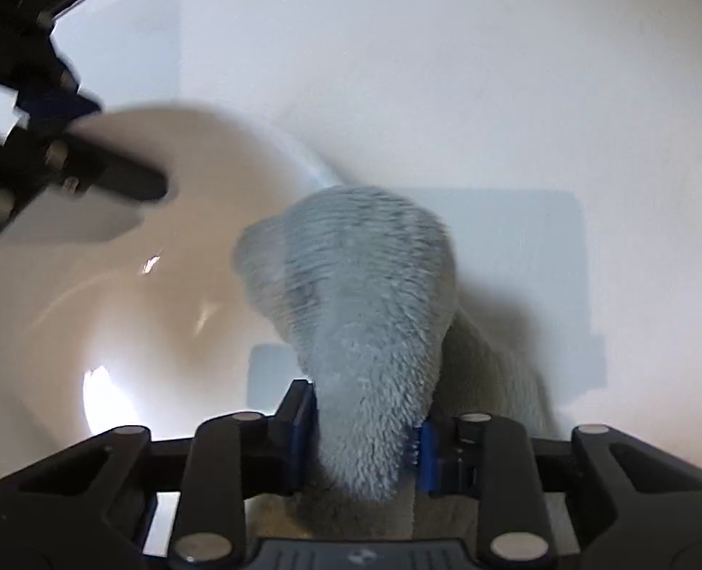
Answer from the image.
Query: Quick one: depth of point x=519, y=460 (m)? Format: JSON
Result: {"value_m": 0.080}
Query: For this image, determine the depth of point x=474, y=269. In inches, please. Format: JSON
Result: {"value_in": 8.8}
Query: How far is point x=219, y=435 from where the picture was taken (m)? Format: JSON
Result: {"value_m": 0.088}
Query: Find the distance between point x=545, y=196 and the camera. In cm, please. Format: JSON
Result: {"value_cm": 22.8}
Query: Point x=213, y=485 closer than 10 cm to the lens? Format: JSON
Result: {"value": true}
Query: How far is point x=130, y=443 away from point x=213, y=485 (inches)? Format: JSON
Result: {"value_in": 0.9}
